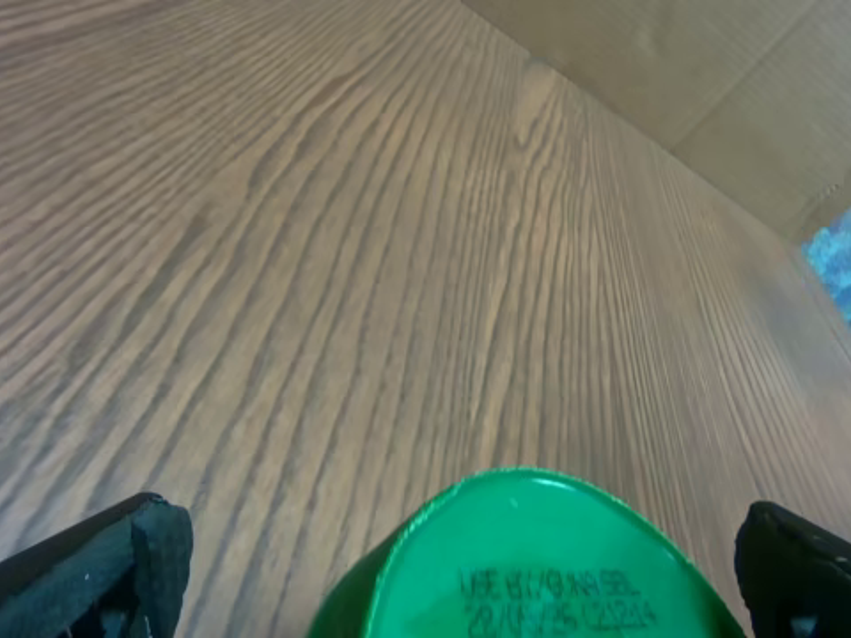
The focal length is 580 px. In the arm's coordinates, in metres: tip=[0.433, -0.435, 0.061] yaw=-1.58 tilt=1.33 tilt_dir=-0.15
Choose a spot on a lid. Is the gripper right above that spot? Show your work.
Lid: pixel (523, 571)
Where the gripper would land: (456, 524)
Offset right in the image ≈ -0.001 m
Offset up in the image ≈ -0.015 m
Image right, in the arm's axes = (cos(yaw), sin(yaw)) = (cos(-1.58), sin(-1.58)) = (-0.009, -1.000)
Image up, in the arm's axes = (-sin(yaw), cos(yaw)) = (1.000, -0.009)
Move = offset right × image right + offset up × image up = -0.001 × (-0.009, -1.000) + (-0.015) × (1.000, -0.009) = (-0.015, 0.001) m
Target = tip + move = (0.433, -0.435) + (-0.015, 0.001) = (0.418, -0.434) m
Distance to move = √((-0.015)² + 0.001²) = 0.015 m
Lined up (within 0.02 m)? 0.015 < 0.02, so yes
